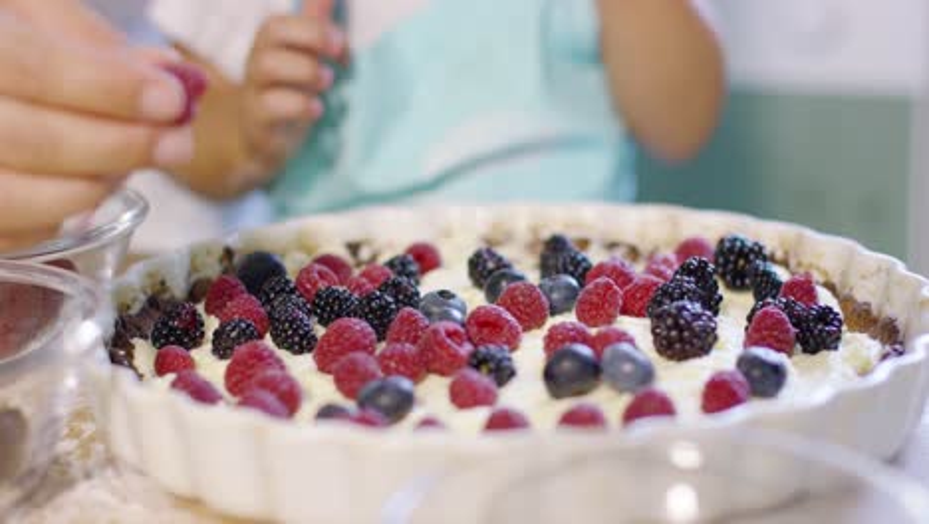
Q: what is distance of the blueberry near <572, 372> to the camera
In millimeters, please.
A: 603
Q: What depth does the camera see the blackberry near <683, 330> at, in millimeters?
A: 634
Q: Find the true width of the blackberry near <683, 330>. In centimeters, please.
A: 2.1
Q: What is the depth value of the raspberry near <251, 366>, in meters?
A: 0.629
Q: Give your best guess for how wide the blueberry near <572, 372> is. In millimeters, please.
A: 16
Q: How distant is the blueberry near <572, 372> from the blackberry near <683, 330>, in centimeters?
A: 5.1
